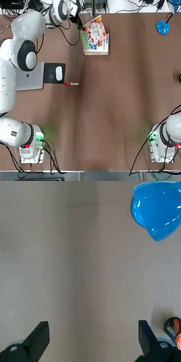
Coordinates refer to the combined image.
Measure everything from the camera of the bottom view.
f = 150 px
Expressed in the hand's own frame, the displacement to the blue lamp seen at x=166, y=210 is 11 centimeters right, 13 centimeters up and 10 centimeters forward.
